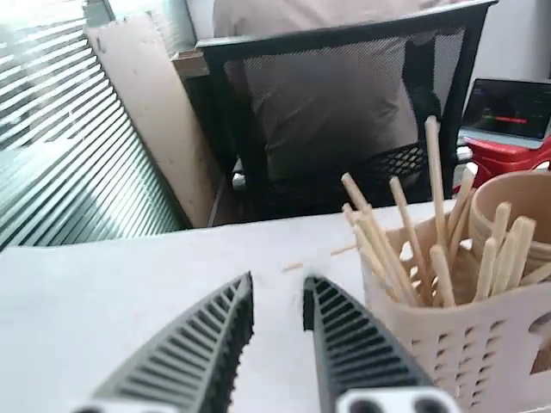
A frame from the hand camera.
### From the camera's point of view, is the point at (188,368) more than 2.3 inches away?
yes

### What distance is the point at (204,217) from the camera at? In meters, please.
1.351 meters

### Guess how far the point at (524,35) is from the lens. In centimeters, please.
196.5 centimeters

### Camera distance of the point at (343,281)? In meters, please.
0.415 meters

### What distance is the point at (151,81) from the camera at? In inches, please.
44.4 inches

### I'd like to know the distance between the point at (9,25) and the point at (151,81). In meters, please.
0.411 meters

